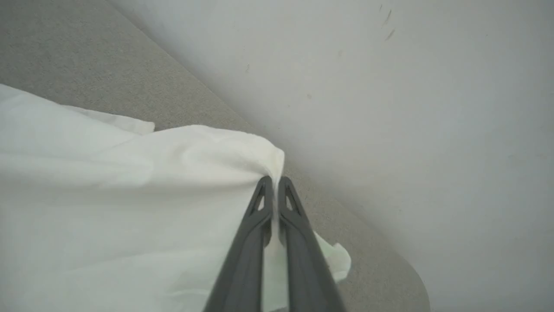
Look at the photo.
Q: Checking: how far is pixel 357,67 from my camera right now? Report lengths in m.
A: 0.305
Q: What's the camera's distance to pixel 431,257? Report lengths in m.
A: 0.484
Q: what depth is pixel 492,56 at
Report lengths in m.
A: 0.224
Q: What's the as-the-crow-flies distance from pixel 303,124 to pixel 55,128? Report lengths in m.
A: 0.347
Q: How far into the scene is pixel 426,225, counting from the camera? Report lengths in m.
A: 0.432
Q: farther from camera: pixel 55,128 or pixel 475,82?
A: pixel 475,82
